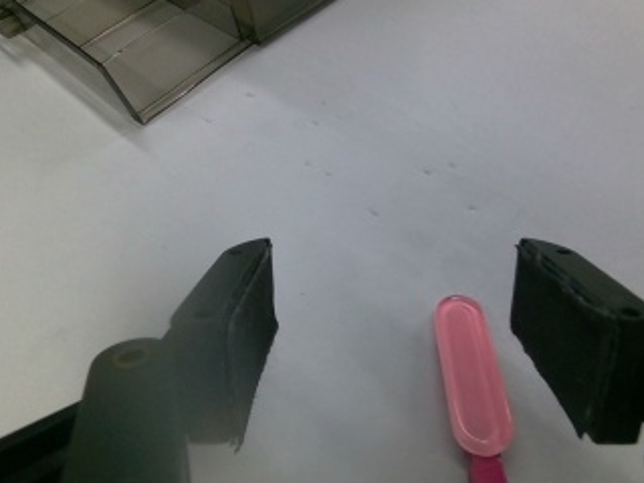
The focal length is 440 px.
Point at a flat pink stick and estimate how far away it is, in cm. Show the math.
Location: (473, 384)
Edges: (448, 398), (502, 384)
Span in the image = sqrt((502 - 448)^2 + (398 - 384)^2) = 56 px
Physical span: about 1.5 cm
Distance = focal length * physical span / span in the image = 440 * 1.5 / 56 = 11.8 cm
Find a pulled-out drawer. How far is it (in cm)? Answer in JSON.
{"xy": [144, 55], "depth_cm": 22.0}
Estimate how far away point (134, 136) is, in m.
0.189
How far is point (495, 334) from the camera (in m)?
0.131
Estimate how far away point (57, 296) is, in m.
0.149
